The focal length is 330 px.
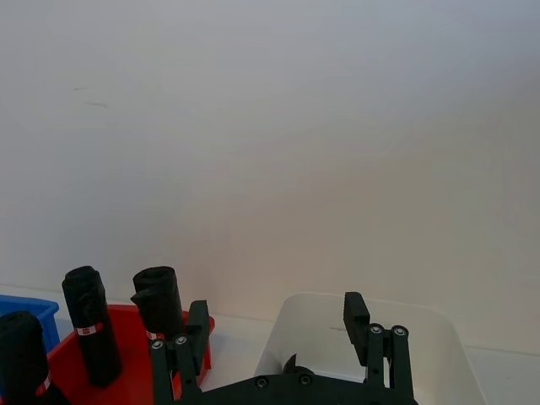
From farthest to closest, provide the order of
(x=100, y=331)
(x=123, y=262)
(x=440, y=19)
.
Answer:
(x=123, y=262) > (x=100, y=331) > (x=440, y=19)

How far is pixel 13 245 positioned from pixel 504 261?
0.823 meters

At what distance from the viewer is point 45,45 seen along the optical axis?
48.6 cm

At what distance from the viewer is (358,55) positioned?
0.394 m

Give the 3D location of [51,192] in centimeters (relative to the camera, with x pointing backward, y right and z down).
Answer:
(-56.9, -37.5, -1.7)

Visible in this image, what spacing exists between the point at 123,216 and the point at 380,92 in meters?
0.434

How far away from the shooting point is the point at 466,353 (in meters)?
0.314

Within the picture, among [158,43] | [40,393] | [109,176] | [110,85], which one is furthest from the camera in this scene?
[109,176]

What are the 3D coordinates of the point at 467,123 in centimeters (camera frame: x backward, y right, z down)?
(-38.9, 23.4, -9.4)

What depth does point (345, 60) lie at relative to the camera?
0.398 meters

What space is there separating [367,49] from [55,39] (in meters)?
0.441

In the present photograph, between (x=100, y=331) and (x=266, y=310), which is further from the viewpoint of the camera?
(x=266, y=310)

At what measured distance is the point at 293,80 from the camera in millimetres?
420

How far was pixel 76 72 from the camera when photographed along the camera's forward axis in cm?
48.9

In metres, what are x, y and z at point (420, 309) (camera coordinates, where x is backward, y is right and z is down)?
(-0.382, 0.176, 0.123)

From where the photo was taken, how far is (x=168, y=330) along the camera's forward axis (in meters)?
0.387

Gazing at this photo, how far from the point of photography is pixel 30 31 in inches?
19.05

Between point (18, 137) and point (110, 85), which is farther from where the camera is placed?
point (18, 137)

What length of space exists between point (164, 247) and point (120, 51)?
0.302m

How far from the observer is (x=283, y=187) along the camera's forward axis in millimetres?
469

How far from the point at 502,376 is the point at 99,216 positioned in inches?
25.27

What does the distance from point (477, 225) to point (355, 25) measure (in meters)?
0.291

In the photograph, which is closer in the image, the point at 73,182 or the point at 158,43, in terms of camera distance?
the point at 158,43
